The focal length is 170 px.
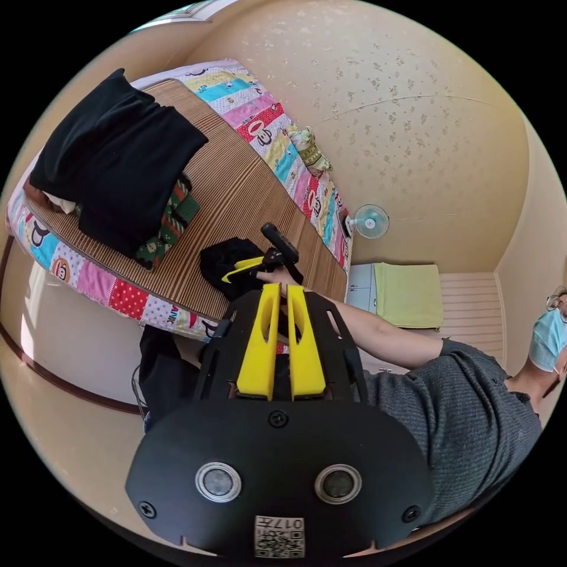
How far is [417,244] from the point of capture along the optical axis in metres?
1.809

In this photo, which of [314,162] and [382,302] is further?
[382,302]

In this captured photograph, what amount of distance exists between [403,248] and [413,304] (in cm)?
82.6

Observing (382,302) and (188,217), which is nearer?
(188,217)

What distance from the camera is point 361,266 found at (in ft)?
8.464

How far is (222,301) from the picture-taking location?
1.904 ft

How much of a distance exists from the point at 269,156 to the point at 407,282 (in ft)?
8.073

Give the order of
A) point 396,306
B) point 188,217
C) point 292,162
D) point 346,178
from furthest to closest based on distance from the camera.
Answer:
point 396,306, point 346,178, point 292,162, point 188,217

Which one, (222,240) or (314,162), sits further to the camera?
(314,162)

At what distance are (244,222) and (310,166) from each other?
0.914m

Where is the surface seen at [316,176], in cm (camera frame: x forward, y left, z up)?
(124.3, -26.4, 98.2)

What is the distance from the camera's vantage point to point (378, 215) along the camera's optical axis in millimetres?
1423

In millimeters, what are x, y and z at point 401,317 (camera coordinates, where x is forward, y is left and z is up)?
(2064, -1692, -404)

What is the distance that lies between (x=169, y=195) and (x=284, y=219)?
2.347 ft

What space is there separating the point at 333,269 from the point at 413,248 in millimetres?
1556

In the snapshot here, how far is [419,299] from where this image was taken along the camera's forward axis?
1.994 meters

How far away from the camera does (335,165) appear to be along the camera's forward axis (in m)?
1.288

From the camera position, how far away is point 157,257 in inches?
15.23

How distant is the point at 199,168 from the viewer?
0.487 m

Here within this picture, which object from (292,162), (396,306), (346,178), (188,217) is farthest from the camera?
(396,306)

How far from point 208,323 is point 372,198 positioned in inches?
75.17

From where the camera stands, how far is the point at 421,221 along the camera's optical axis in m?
1.485

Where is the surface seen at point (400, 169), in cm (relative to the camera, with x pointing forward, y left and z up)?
(108.4, -106.9, 112.5)
